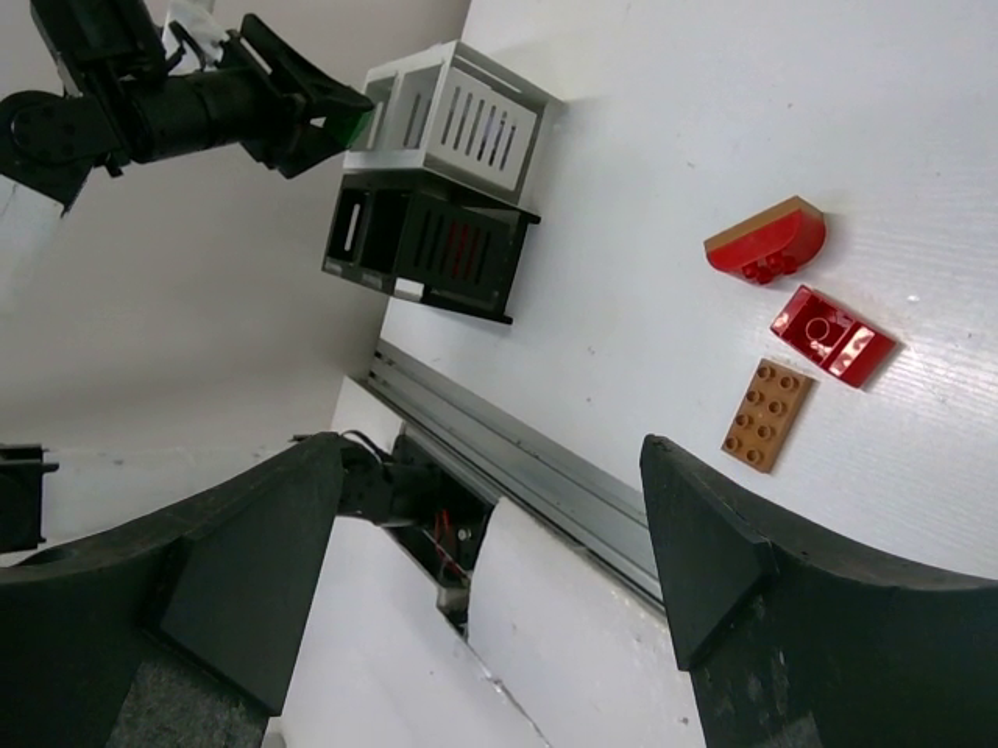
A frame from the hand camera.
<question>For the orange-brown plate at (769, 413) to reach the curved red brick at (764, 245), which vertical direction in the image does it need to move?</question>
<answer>Up.</answer>
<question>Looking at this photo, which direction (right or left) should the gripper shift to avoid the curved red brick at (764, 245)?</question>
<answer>Left.</answer>
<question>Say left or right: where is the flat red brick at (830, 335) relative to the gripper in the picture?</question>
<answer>Right.</answer>
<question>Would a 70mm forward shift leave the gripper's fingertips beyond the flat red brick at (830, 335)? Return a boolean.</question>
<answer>False</answer>
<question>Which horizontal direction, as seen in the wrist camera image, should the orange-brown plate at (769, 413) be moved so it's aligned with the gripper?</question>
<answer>Left.</answer>
